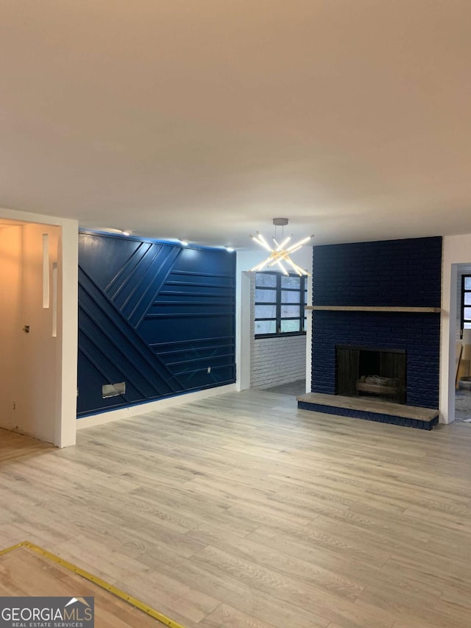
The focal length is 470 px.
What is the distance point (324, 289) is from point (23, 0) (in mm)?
5973

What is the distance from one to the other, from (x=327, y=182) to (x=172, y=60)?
1770 mm

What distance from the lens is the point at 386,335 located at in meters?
6.29

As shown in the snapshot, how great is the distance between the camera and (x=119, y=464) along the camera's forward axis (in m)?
4.25

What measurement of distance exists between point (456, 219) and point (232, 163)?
9.35 ft

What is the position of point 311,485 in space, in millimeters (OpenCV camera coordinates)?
(620, 1395, 3807)

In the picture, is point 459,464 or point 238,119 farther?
point 459,464

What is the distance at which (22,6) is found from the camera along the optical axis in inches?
48.9

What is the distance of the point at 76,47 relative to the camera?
1.45 meters

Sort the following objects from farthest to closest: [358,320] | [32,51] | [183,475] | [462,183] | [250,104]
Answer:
[358,320]
[183,475]
[462,183]
[250,104]
[32,51]

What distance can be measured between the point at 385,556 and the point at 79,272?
420cm

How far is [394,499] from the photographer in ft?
11.7

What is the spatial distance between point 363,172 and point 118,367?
4045 mm

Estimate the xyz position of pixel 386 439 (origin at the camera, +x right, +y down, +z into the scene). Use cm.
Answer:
(165, 137, 512)

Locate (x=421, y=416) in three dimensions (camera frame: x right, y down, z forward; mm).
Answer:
(2201, 1212, 5543)

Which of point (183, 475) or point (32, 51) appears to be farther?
point (183, 475)

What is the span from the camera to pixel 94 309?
5.54 meters

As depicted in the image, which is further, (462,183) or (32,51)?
(462,183)

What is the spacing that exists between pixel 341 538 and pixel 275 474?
1112 millimetres

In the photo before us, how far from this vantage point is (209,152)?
97.7 inches

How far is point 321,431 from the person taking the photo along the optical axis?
543cm

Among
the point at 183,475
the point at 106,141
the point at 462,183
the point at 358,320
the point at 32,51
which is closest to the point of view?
the point at 32,51

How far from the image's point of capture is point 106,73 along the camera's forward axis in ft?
5.33
